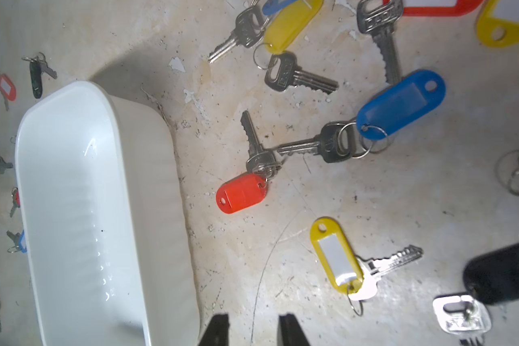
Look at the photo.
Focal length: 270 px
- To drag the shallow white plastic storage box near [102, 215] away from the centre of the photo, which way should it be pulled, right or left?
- Left.
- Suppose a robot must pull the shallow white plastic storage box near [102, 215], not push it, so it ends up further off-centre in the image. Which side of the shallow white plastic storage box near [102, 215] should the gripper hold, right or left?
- Left.
